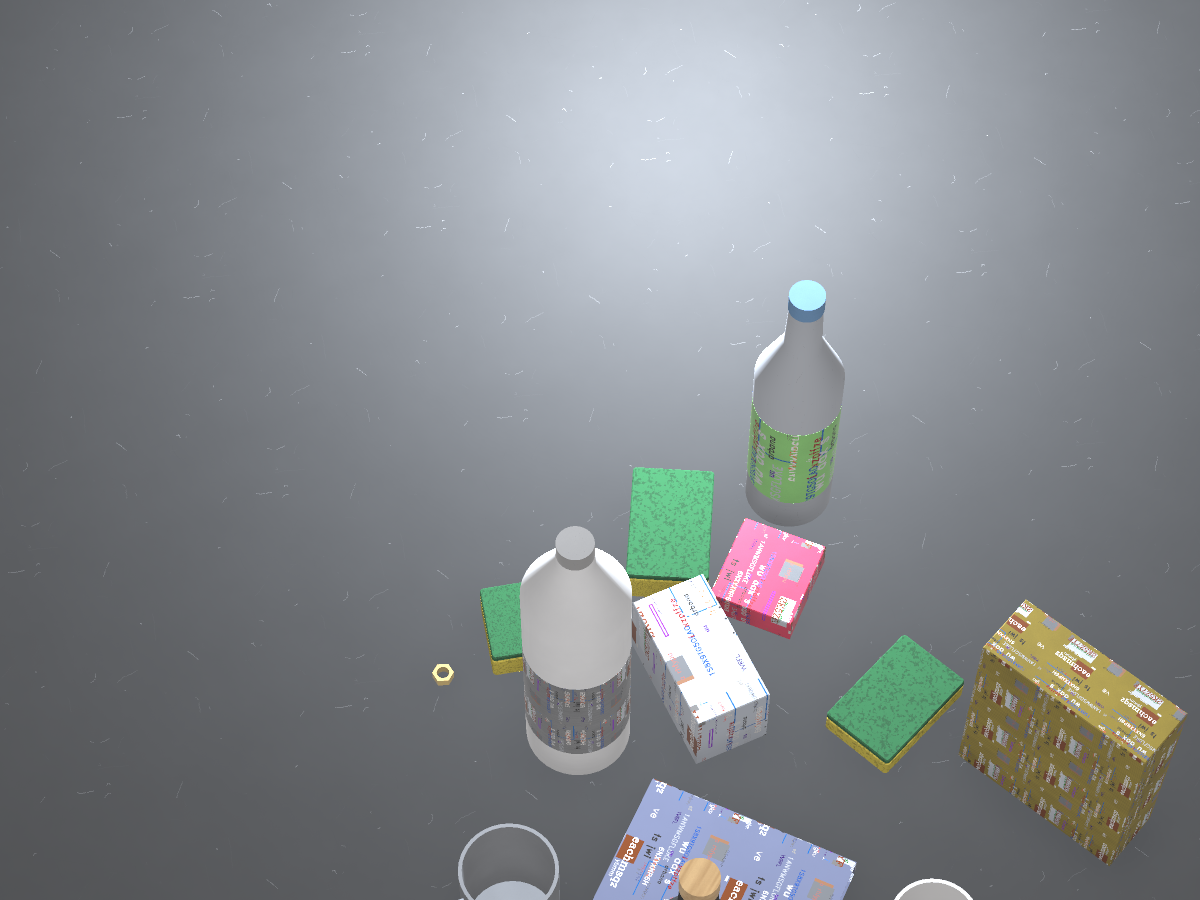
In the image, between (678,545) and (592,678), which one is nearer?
(592,678)

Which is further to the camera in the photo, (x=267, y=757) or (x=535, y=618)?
(x=267, y=757)

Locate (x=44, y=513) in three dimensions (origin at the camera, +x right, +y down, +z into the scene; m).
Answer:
(-0.492, 0.056, 2.634)

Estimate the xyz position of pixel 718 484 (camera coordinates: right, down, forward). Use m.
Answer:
(0.105, 0.031, 2.649)

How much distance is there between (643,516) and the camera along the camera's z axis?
258.8 cm

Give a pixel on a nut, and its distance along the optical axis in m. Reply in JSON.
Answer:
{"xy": [443, 669], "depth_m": 2.547}

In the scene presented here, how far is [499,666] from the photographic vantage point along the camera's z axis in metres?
2.534

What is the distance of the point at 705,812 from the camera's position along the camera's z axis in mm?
2457

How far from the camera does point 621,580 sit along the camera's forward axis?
7.586 ft

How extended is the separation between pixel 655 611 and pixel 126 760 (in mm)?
463

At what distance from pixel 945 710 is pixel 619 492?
35.2cm

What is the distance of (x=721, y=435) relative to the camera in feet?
8.781

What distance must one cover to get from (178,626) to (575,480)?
1.224 ft

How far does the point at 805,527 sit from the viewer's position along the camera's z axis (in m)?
2.625

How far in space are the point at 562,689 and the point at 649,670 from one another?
183 mm

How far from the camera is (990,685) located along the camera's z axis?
237.9 centimetres

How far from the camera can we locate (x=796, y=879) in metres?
2.425

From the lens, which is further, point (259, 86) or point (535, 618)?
point (259, 86)

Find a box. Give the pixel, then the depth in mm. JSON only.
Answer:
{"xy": [768, 577], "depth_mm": 2567}
